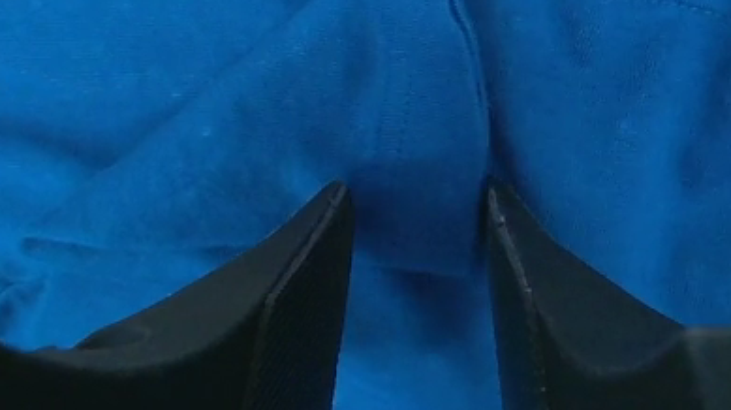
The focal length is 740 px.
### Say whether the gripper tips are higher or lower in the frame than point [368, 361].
higher

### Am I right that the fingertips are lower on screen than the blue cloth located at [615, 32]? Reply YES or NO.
YES

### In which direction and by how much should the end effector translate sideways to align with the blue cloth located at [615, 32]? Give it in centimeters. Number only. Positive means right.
3.8

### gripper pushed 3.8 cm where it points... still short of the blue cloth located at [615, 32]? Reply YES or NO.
NO

